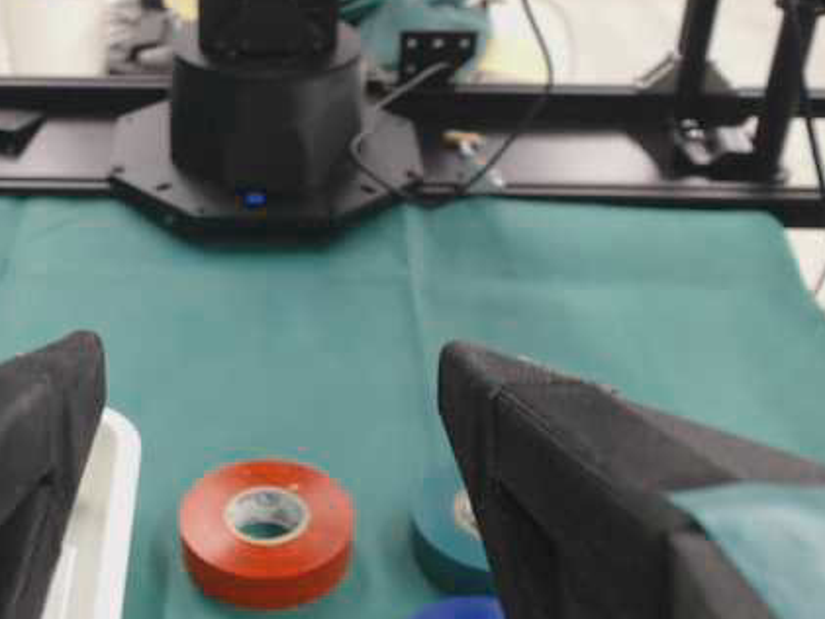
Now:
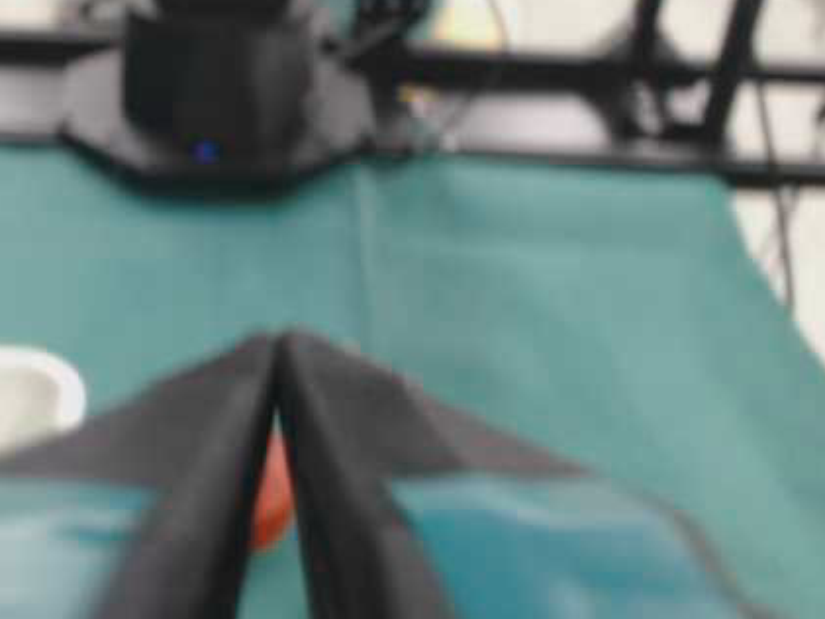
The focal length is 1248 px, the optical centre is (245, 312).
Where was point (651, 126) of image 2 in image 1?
[700, 158]
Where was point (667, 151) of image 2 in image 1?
[717, 183]
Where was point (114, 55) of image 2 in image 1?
[162, 103]
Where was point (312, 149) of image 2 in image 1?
[359, 193]
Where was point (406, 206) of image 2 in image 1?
[456, 247]
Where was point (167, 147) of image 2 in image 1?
[215, 195]
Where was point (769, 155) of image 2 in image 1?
[821, 184]
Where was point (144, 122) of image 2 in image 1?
[192, 169]
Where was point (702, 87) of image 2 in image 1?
[752, 117]
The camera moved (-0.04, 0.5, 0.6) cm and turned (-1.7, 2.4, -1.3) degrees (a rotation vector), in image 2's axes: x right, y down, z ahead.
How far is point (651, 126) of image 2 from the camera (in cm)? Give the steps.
Same point in image 1: (700, 158)
Lens distortion: small
With the camera's turn undone = (700, 158) rotated by (1.7, -2.4, 1.3) degrees = (647, 132)
Shift in y = 132 − 126 = 6 px, too small to triangulate
Depth by eye ≈ 90.5 cm
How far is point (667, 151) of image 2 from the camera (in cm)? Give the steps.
Same point in image 1: (717, 183)
Lens distortion: small
With the camera's turn undone = (717, 183) rotated by (1.7, -2.4, 1.3) degrees = (663, 158)
Shift in y = 158 − 151 = 7 px, too small to triangulate
Depth by eye ≈ 86.9 cm
